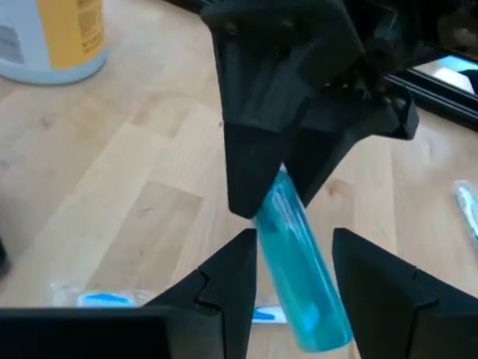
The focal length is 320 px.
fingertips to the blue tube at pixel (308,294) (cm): 2.2
